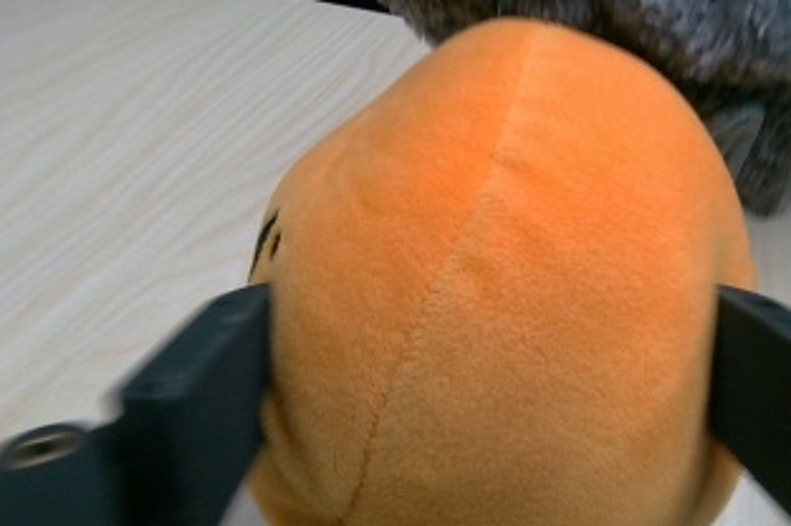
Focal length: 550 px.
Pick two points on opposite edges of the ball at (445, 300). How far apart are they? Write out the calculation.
Physical size ≈ 6.6 cm
Opposite edges: (273, 298), (713, 304)
Apparent size = √((713 - 273)² + (304 - 298)²) = 440 px
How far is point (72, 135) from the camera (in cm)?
27.6
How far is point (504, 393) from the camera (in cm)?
6.8
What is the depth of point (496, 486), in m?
0.068
